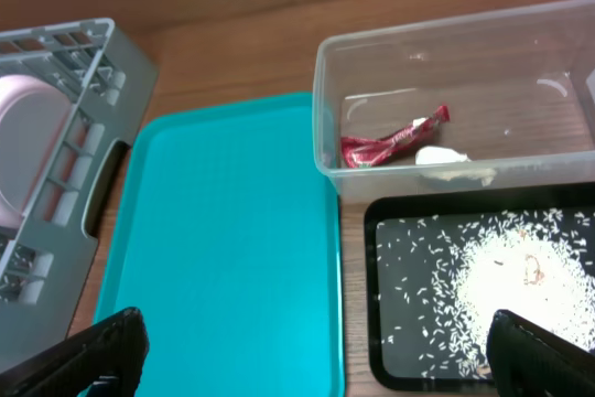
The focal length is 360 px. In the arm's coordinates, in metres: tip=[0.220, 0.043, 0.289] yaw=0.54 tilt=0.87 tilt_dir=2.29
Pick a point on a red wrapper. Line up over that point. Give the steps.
Red wrapper: at (366, 152)
Spot straight below the gripper: (374, 350)
Error right in the image ≈ 0.003 m
Error up in the image ≈ 0.228 m
Image right, in the arm's axes = (cos(yaw), sin(yaw)) = (cos(0.54), sin(0.54)) = (0.858, 0.514)
Image up, in the arm's axes = (-sin(yaw), cos(yaw)) = (-0.514, 0.858)
Move = error right × image right + error up × image up = 0.003 × (0.858, 0.514) + 0.228 × (-0.514, 0.858) = (-0.115, 0.197) m
New position = tip + move = (0.220, 0.043) + (-0.115, 0.197) = (0.105, 0.240) m
Length of the move = √((-0.115)² + 0.197²) = 0.228 m
Lined up before the move (within 0.02 m)? 0.228 ≥ 0.02, so no
